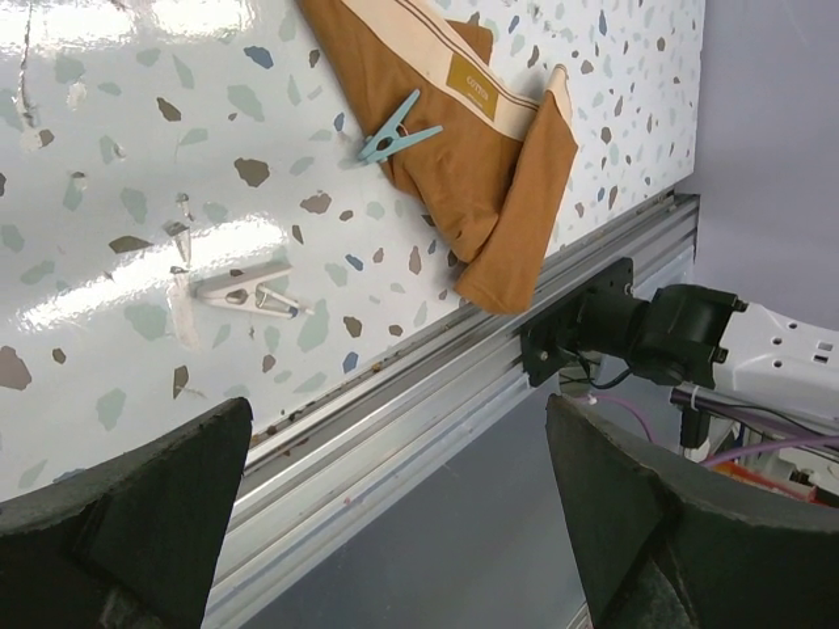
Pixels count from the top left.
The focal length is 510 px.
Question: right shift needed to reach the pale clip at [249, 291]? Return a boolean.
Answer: false

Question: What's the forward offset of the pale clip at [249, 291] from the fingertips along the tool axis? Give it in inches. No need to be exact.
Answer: 5 inches

